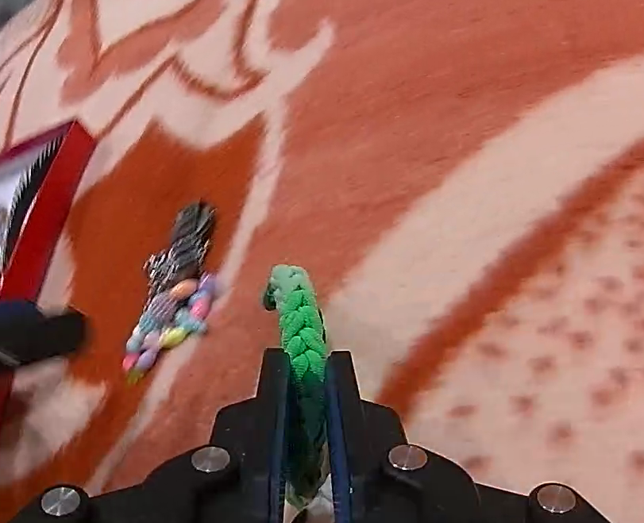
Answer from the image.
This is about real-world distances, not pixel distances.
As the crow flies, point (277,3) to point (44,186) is 0.232 metres.
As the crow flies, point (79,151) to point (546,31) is 0.328 metres.
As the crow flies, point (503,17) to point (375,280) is 0.169 metres.
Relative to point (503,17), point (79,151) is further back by 0.102 metres.
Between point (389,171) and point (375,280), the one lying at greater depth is point (389,171).
